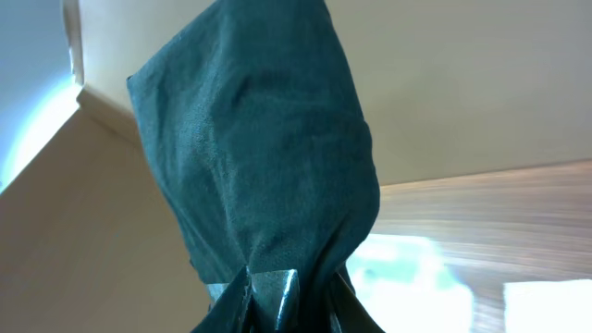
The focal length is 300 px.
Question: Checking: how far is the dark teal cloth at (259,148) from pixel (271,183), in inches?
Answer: ~0.5 inches

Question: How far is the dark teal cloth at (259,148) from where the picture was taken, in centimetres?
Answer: About 9.7 centimetres.

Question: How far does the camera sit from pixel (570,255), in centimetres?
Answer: I'd say 37.5 centimetres.

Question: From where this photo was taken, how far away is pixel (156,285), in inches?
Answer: Pixel (156,285) sits about 40.4 inches away.

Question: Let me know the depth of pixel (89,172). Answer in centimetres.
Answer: Somewhere near 101.0 centimetres.

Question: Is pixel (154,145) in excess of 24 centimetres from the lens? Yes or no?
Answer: No

